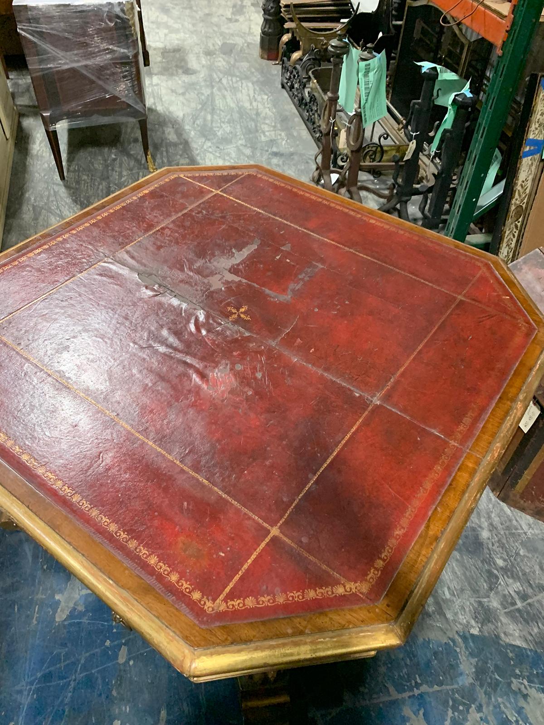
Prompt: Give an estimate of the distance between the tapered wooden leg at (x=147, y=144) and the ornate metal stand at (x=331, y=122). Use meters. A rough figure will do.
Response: 0.82 m

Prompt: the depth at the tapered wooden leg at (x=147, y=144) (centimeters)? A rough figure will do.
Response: 294 cm

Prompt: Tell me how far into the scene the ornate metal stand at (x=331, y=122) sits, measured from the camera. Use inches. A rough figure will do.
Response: 104 in

